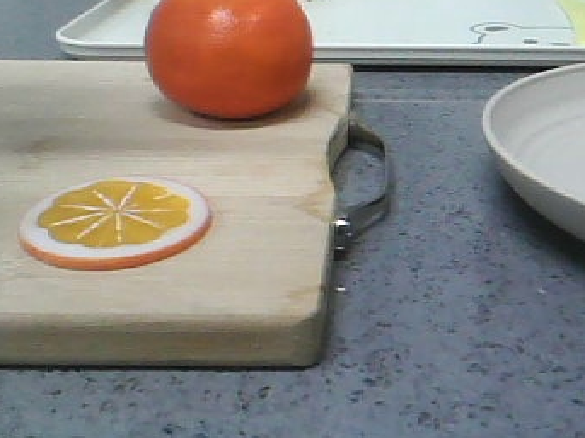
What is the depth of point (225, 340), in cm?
22.0
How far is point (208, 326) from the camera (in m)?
0.219
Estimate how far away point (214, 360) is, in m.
0.222
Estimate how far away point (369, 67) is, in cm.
48.1
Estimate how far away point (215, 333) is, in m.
0.220
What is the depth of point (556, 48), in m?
0.468
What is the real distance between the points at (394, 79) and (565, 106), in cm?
12.9
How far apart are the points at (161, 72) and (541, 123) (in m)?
0.163
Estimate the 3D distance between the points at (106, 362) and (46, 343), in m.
0.016
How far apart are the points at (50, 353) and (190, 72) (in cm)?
14.4
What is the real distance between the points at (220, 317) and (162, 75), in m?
0.152
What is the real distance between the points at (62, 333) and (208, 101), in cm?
14.0
